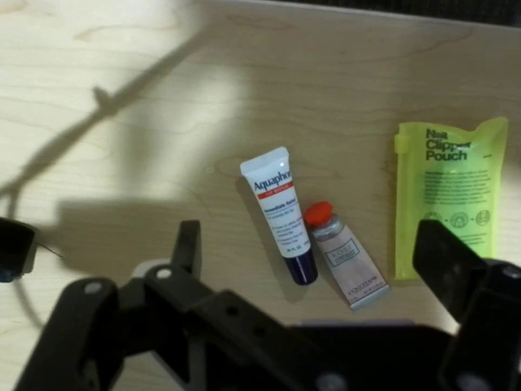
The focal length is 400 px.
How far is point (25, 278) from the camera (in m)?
0.253
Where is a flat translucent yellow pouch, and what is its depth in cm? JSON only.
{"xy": [451, 184], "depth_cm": 22.6}
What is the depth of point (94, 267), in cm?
25.3
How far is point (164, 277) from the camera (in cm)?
11.3
